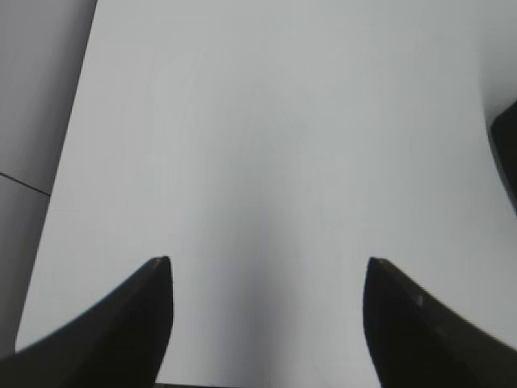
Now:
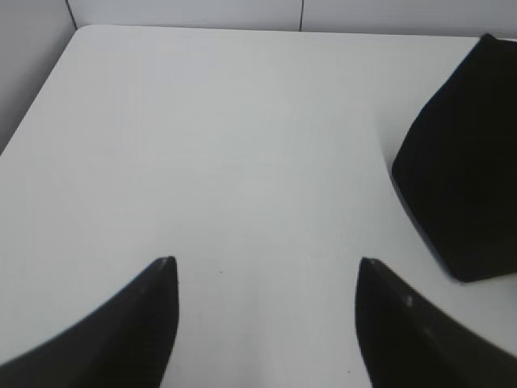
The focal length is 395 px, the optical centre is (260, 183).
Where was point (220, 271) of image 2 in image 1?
[301, 283]
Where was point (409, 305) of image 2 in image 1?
on the gripper
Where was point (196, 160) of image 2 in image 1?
[266, 142]
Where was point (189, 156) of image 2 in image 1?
[258, 137]
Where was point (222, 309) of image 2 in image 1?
[305, 326]
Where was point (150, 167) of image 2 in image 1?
[220, 155]
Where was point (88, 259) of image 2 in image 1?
[176, 269]
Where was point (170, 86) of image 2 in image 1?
[229, 32]
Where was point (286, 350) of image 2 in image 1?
[369, 371]
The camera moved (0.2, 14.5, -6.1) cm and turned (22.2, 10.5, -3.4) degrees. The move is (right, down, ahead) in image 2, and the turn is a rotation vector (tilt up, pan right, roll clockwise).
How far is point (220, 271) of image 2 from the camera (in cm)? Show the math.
In image 1: (301, 283)
Lens distortion: small
Without the rotation = (301, 283) rotated by (-22.2, -10.5, 3.4) degrees = (216, 475)
Parallax in y = 475 − 271 = 204 px
Pixels from centre = 475 − 183 = 292 px
Depth = (focal length × move down − pixels from centre × move ahead) ÷ parallax = (395 × 14.5 − 292 × (-6.1)) ÷ 204 = (5727.5 − (-1781.2)) ÷ 204 = 7508.7 ÷ 204 = 36.8 cm
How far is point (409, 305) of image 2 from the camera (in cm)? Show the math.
In image 1: it moves with the camera, so can't triangulate
Depth by eye ≈ 8.9 cm
